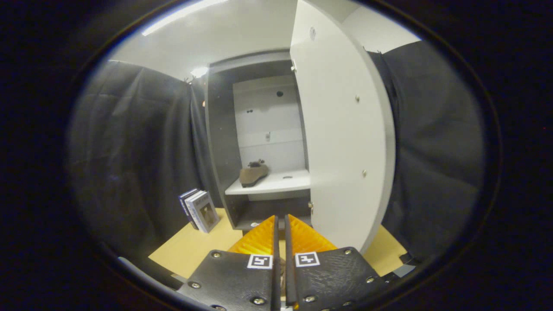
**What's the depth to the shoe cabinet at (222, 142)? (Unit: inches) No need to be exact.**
21 in.

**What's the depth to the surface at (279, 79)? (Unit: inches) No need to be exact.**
26 in.

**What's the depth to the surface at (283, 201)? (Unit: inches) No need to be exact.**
30 in.

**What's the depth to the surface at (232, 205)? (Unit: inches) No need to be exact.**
22 in.

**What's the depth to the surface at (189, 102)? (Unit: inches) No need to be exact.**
37 in.

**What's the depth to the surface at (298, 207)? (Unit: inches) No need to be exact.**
26 in.

